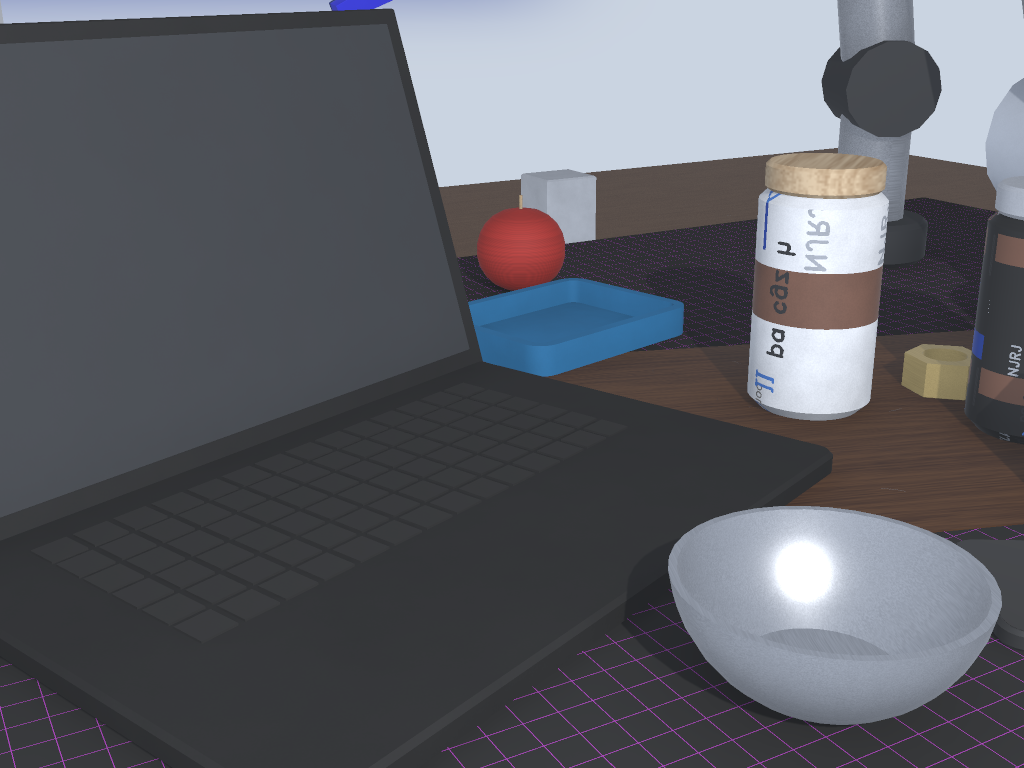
the laptop @ (294, 411) further than 300 mm from cam
(Y/N)
Answer:
Y.
From where this photo was taken, how far away is the bowl @ (832, 608)?
Answer:
439 mm.
does the tray @ (568, 317) sit closer to the lens than point (273, 741) does
(Y/N)
Answer:
N.
What's the z-distance of the nut @ (937, 371) from the camera?
Answer:
675 mm.
